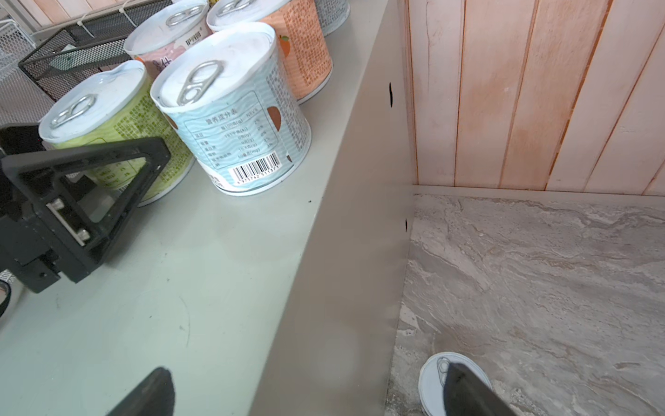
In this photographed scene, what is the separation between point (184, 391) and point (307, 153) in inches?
5.24

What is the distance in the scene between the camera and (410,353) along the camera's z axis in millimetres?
444

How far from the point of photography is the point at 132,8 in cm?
45.5

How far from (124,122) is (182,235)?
72mm

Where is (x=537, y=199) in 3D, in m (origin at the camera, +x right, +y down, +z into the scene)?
(0.325, -0.013, 0.537)

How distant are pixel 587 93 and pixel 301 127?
0.44 meters

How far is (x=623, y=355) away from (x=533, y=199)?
8.80 inches

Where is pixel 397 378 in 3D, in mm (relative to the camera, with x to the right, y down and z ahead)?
(84, 214, 429)

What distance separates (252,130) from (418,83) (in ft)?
1.29

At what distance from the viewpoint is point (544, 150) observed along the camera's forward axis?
1.682ft

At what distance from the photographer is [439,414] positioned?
347 mm

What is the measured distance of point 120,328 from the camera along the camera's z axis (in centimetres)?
15.4

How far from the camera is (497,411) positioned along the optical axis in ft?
0.25

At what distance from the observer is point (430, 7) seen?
0.41 meters

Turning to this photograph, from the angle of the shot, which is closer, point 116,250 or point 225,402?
point 225,402

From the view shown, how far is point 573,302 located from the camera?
438 mm

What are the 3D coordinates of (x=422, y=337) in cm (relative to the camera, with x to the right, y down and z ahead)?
(12.2, 17.0, 45.1)

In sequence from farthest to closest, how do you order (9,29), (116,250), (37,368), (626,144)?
(9,29) → (626,144) → (116,250) → (37,368)

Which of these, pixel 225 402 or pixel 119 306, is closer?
pixel 225 402

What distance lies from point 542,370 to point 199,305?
0.43 metres

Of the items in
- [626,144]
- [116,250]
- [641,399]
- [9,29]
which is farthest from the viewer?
[9,29]

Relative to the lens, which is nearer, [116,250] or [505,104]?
[116,250]

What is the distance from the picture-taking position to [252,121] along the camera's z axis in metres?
0.16
